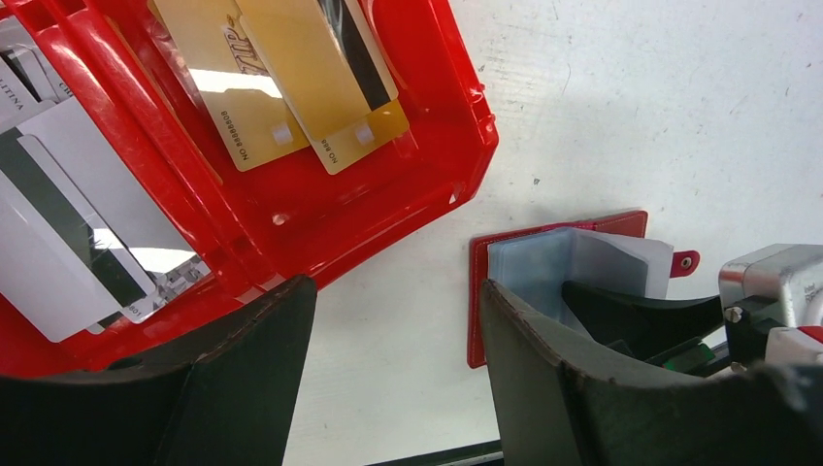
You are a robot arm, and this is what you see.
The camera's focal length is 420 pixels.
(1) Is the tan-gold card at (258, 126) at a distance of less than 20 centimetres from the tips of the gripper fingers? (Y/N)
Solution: Y.
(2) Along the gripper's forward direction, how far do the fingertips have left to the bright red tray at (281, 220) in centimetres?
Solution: 7.4
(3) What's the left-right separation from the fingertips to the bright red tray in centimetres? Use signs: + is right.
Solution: -6.7
